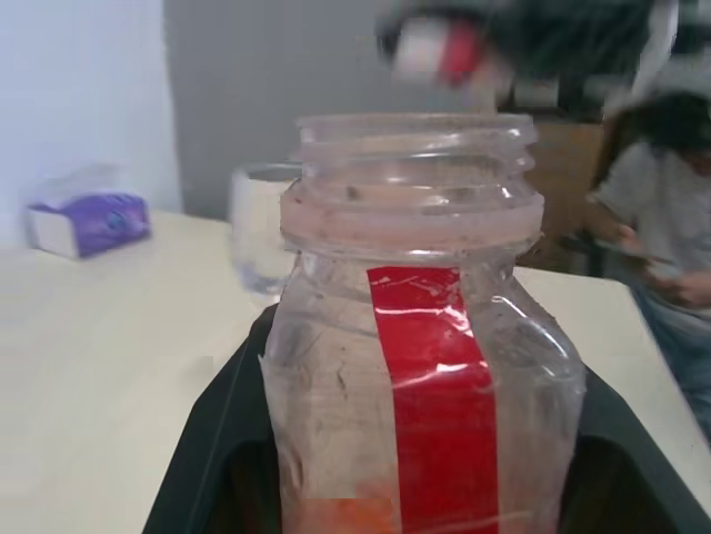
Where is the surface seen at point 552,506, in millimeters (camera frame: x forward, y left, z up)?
(63, -29, -35)

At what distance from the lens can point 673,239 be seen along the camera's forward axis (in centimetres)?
97.8

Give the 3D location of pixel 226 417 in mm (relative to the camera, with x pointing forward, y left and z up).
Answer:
(64, 19, -22)

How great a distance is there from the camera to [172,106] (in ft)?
2.64

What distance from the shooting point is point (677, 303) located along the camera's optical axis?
39.81 inches

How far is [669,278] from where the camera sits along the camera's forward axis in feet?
3.29

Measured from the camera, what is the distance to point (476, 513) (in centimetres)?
6.1

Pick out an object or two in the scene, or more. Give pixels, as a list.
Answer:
- person (654,211)

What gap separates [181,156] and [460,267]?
2.873 ft

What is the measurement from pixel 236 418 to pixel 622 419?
0.06m

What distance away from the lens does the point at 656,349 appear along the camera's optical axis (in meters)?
0.44

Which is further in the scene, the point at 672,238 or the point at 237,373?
the point at 672,238

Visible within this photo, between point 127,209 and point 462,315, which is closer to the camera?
point 462,315

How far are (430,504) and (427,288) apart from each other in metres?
0.03

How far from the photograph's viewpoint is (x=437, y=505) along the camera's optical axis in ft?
0.20

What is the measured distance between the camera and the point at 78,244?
552 mm

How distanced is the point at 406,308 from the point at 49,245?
0.65 metres
